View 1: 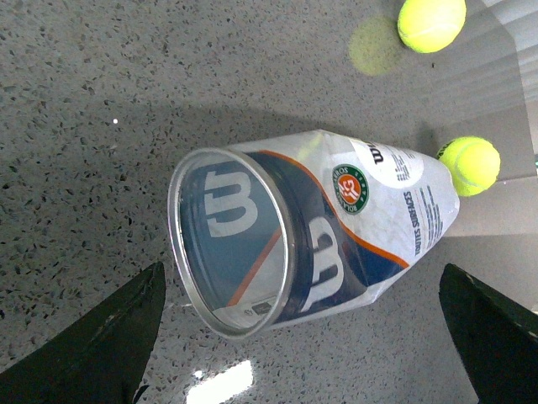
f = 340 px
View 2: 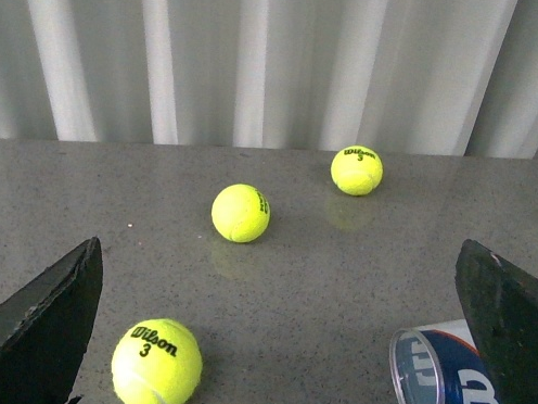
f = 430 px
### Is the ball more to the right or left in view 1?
right

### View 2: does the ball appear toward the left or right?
left

